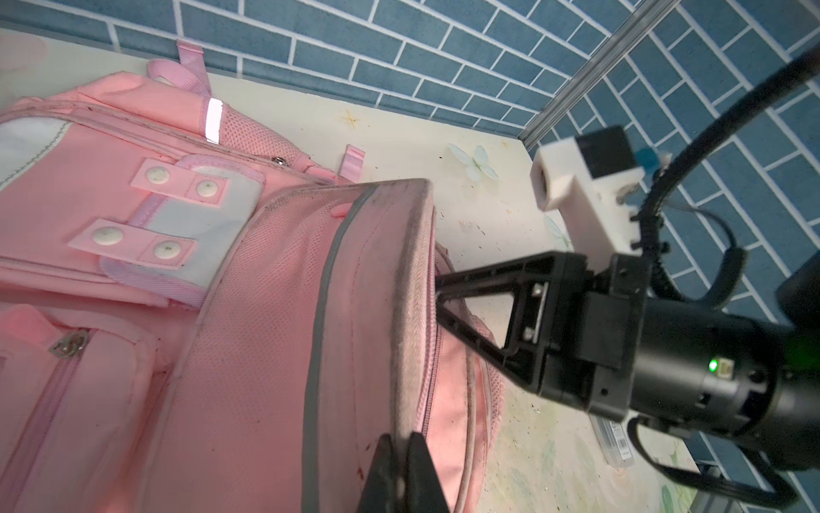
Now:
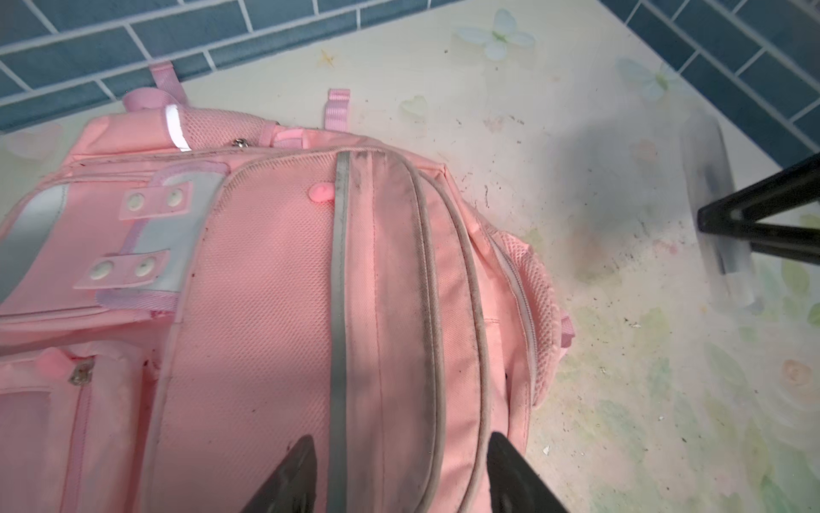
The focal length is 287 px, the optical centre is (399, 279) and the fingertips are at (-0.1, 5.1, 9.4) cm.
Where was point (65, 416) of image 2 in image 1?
[26, 391]
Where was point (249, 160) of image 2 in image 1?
[287, 182]
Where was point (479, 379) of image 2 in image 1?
[466, 431]
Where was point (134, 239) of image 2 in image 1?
[150, 214]
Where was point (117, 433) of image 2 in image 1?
[120, 425]
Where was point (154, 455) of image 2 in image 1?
[156, 456]
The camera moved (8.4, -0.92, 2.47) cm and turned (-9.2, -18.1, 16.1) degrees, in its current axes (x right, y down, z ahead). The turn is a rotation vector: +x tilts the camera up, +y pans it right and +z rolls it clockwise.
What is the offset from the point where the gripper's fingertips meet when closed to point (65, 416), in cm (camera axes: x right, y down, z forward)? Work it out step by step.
Same point in image 1: (26, 391)
Lens distortion: small
With the camera's turn undone = (26, 391) rotated by (9.2, 18.1, -16.1) degrees = (239, 379)
Disparity in x = 239 - 65 = 174 px
Pixels from centre = 239 - 399 = -160 px
Depth = (focal length × move right - pixels from centre × move ahead) / disparity = (287 × 8.4 - (-160) × 2.47) / 174 = (2410.8 - (-395.2)) / 174 = 2806 / 174 = 16.1 cm
Right of the camera ≈ -18.9 cm
Down from the camera ≈ 7.1 cm
Offset = (right, down, depth) - fingertips = (-18.9, 7.1, 16.1) - (-0.1, 5.1, 9.4) = (-18.8, 2.0, 6.7) cm
Between the fingers? no
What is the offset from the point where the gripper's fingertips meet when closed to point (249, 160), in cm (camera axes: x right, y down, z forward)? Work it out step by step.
Same point in image 1: (287, 182)
Lens distortion: small
With the camera's turn undone = (287, 182) rotated by (9.2, 18.1, -16.1) degrees = (351, 161)
Disparity in x = 351 - 249 = 102 px
Pixels from centre = 351 - 399 = -48 px
Depth = (focal length × move right - pixels from centre × move ahead) / disparity = (287 × 8.4 - (-48) × 2.47) / 102 = (2410.8 - (-118.56)) / 102 = 2529.36 / 102 = 24.8 cm
Right of the camera ≈ -13.0 cm
Down from the camera ≈ -9.7 cm
Offset = (right, down, depth) - fingertips = (-13.0, -9.7, 24.8) - (-0.1, 5.1, 9.4) = (-12.9, -14.8, 15.4) cm
Between the fingers? no
